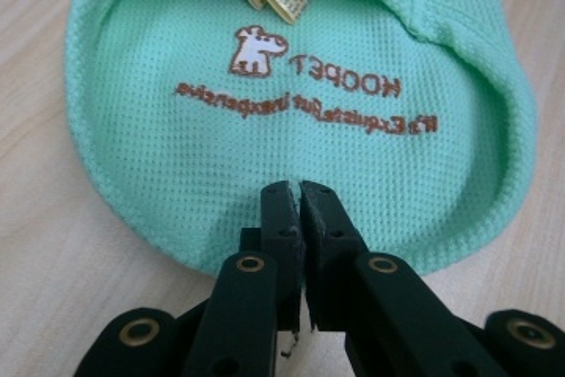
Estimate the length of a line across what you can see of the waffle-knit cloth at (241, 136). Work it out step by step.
Real span ≈ 15.4 cm
Edge pixels: (72, 136), (534, 136)
Apparent span = 534 − 72 = 462 px
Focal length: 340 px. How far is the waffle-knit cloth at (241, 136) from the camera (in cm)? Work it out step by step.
Distance = focal length × real span ÷ apparent span = 340 × 15.4 ÷ 462 = 11.3 cm
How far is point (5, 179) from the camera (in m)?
0.111
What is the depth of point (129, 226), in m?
0.106
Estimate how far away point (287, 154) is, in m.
0.101
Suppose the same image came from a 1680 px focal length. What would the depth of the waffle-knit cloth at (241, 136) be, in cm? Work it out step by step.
Distance = focal length × real span ÷ apparent span = 1680 × 15.4 ÷ 462 = 56.0 cm
